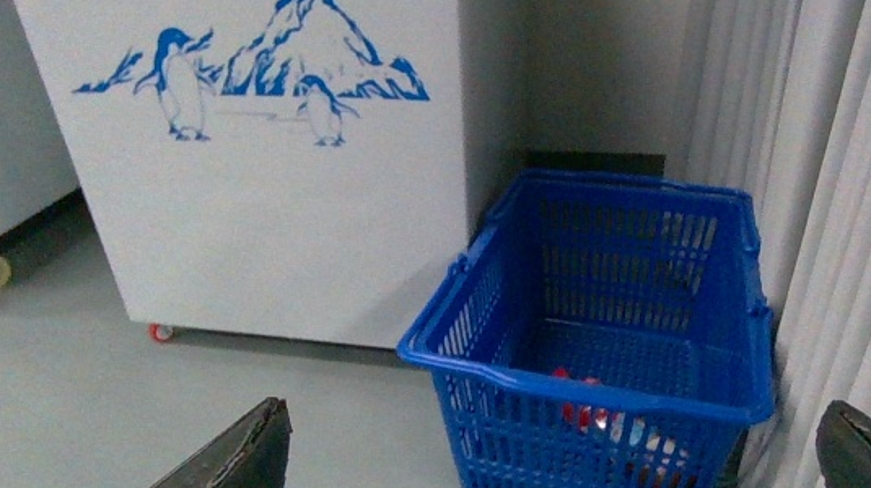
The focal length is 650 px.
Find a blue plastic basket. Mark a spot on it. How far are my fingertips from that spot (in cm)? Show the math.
Where the fingertips would meet: at (546, 425), depth ≈ 10.0 cm
Blue plastic basket: at (609, 353), depth ≈ 95.9 cm
Ahead = object depth - fingertip depth = 95.9 - 10.0 = 85.9 cm
Right of the fingertips ≈ 16.1 cm
Down from the fingertips ≈ 8.7 cm
Total distance = √(ahead² + right² + down²) = √(85.9² + 16.1² + 8.7²) = 87.8 cm
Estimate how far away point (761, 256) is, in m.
0.709
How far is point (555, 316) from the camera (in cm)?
102.1
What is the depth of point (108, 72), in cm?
73.9
